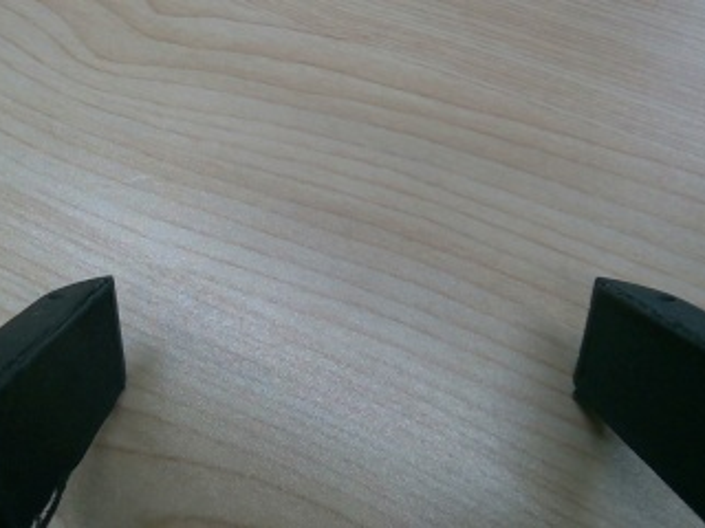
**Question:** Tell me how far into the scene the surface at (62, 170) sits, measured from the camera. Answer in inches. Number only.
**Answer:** 4.5

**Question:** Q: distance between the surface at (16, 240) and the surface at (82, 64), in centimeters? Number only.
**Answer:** 5.9

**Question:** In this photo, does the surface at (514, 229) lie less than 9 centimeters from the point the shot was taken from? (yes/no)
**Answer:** No.

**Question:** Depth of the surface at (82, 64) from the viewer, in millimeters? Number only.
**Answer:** 132

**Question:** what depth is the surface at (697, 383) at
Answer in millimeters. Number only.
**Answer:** 68

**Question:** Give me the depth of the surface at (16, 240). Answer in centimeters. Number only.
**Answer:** 10.6

